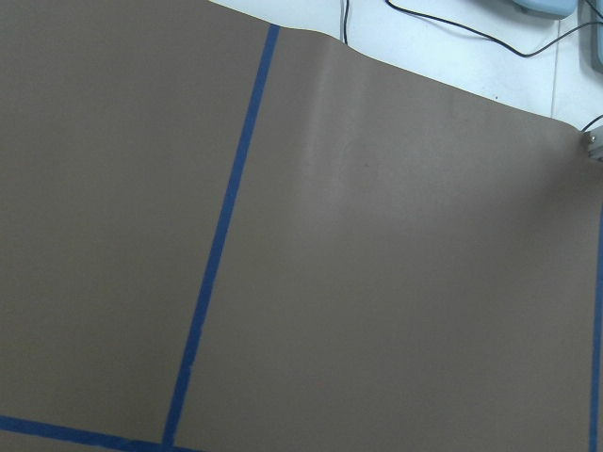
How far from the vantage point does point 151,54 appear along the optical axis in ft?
1.32

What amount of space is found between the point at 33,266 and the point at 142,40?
22.3 centimetres

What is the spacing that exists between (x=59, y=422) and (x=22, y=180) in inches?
7.70

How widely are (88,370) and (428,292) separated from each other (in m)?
0.30

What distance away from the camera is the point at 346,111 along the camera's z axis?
1.431 ft

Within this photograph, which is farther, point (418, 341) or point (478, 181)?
point (478, 181)

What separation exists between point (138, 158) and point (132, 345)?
159 mm

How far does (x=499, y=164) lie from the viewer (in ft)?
1.52

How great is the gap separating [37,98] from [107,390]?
253 millimetres

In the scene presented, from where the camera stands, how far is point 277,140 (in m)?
0.41

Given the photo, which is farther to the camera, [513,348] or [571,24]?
[571,24]

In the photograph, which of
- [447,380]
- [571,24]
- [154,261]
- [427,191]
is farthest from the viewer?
[571,24]

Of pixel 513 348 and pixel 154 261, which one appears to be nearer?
pixel 154 261

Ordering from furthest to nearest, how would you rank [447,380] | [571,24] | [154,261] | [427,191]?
[571,24]
[427,191]
[447,380]
[154,261]

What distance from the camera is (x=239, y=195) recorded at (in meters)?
0.40

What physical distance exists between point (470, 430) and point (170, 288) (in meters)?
0.30

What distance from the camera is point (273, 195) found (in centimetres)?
40.4

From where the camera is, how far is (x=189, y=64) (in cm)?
41.0

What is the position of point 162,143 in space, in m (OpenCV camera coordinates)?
(-0.124, -0.076, 0.391)

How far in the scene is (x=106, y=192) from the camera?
1.224ft

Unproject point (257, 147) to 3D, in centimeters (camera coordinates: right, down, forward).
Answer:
(-4.1, -7.6, 41.0)

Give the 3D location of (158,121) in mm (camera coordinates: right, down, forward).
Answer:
(-129, -97, 394)

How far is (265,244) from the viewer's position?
39.5cm
